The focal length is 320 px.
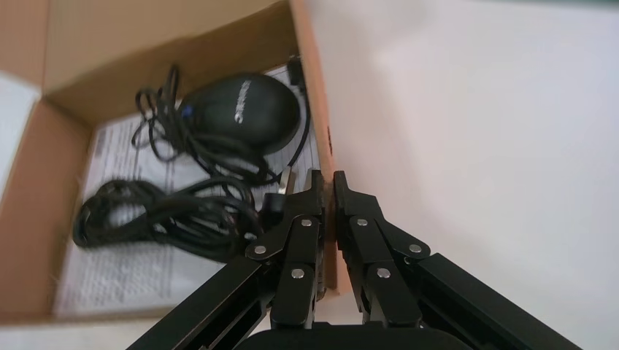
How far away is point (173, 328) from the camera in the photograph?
73mm

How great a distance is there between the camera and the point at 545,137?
0.214m

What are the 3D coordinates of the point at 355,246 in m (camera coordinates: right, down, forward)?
(0.014, 0.023, 0.106)

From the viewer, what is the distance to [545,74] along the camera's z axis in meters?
0.224

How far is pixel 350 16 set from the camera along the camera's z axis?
0.289 m

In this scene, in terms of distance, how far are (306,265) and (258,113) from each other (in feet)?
0.448

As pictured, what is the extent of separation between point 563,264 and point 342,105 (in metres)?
0.187

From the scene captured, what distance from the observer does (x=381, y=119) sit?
25.4cm

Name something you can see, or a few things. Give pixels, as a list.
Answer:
- white printed sheet (109,281)
- coiled black cable (160,218)

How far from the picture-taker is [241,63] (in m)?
0.250

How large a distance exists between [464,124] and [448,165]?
0.033 meters

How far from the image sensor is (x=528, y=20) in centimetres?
23.7

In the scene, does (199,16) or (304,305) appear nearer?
(304,305)

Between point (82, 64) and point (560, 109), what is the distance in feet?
1.176

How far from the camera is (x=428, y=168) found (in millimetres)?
233

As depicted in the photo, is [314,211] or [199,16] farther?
[199,16]

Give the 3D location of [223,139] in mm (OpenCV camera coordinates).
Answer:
(-57, -25, 206)

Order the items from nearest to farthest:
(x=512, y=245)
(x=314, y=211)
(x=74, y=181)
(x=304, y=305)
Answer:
(x=304, y=305)
(x=314, y=211)
(x=512, y=245)
(x=74, y=181)
